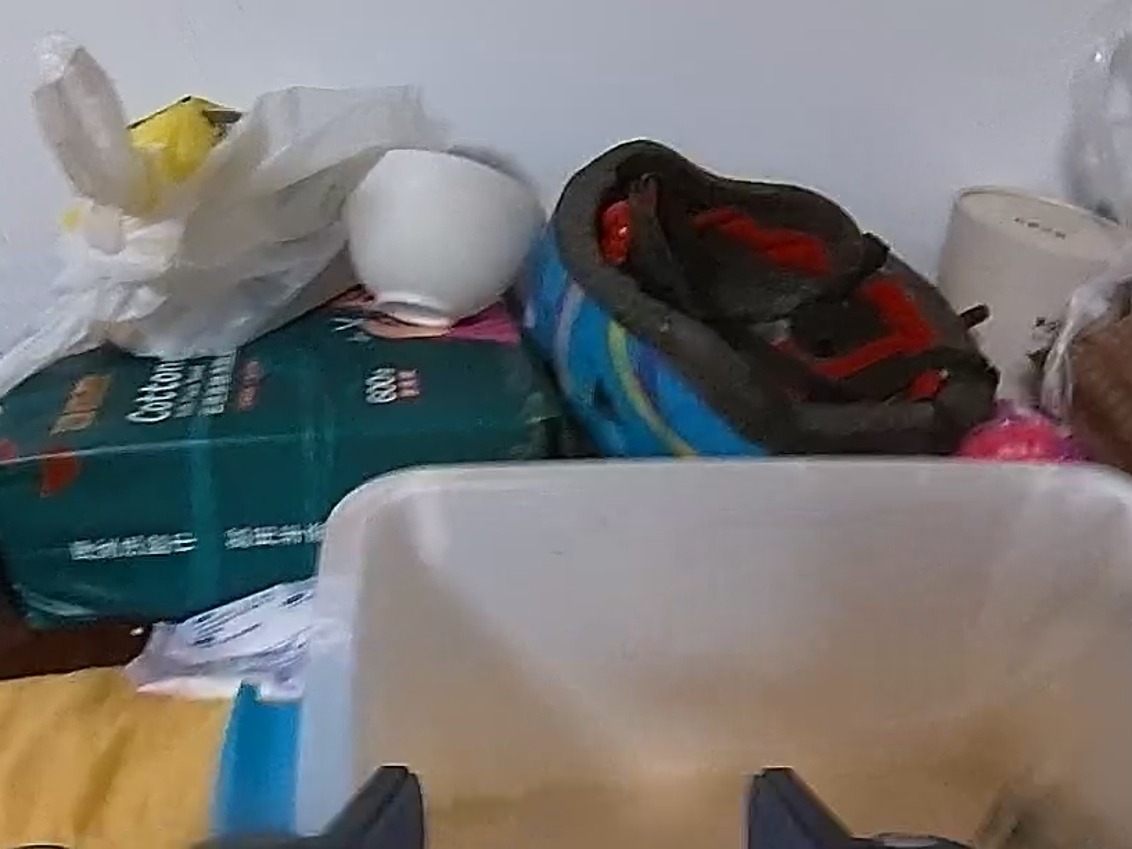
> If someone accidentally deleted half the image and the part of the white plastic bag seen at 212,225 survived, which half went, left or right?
right
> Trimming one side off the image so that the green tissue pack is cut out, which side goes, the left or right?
left
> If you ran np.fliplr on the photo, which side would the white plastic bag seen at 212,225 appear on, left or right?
right
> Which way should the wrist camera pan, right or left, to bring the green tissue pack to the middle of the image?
left
